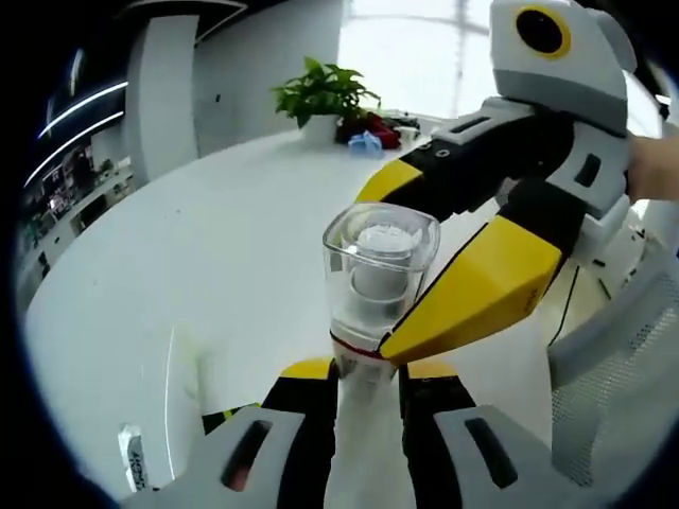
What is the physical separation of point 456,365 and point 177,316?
257 millimetres

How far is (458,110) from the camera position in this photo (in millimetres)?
1526

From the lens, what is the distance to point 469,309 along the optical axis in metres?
0.045

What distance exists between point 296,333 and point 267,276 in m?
0.078

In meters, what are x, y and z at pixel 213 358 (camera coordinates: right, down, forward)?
(-0.117, 0.078, 0.138)

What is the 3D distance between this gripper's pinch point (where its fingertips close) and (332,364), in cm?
2.9

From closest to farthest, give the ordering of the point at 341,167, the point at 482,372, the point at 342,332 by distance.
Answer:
the point at 342,332
the point at 482,372
the point at 341,167

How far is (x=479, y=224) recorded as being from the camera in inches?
13.23

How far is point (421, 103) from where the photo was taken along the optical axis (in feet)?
5.203

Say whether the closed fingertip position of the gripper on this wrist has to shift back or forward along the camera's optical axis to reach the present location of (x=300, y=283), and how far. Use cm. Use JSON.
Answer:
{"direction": "forward", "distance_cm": 8.8}

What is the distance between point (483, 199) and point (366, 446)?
155 millimetres

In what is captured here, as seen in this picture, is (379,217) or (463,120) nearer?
(379,217)

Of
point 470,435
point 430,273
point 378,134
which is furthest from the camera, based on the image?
point 378,134

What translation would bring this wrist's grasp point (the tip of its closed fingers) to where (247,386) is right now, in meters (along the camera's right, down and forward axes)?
(-0.078, 0.039, 0.003)

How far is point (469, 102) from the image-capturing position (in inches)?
56.55

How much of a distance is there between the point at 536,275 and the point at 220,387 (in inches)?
7.36

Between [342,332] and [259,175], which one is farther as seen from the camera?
[259,175]

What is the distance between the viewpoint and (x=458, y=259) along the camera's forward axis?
2.02 inches

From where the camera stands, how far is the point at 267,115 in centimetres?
193.7

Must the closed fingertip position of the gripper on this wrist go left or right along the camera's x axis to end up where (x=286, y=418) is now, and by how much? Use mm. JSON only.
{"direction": "left", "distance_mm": 21}

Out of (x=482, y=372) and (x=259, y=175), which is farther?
(x=259, y=175)

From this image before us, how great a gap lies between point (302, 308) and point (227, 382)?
93 mm

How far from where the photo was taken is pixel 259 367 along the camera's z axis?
14.1cm

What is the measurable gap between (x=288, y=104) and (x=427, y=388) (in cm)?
89.0

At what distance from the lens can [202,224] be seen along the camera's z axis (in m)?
0.296

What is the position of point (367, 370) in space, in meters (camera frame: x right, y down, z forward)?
(0.003, 0.042, 0.080)

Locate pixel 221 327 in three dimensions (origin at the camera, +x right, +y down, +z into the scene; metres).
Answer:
(-0.122, 0.057, 0.163)
